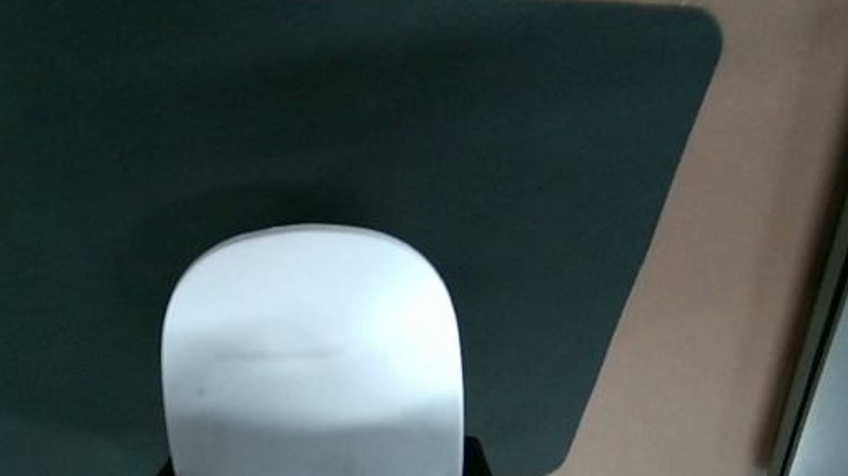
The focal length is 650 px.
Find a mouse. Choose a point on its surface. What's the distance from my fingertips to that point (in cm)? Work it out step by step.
Where the fingertips would meet: at (330, 467), depth: about 16.4 cm
Mouse: at (311, 350), depth: about 12.2 cm
Forward = object depth - fingertip depth = 12.2 - 16.4 = -4.2 cm
Right of the fingertips: about -0.1 cm
Down from the fingertips: about -3.8 cm
Total distance = sqrt(forward^2 + right^2 + down^2) = sqrt((-4.2)^2 + (-0.1)^2 + (-3.8)^2) = 5.7 cm
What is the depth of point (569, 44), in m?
0.141
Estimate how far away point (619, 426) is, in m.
0.218
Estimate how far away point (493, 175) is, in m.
0.156
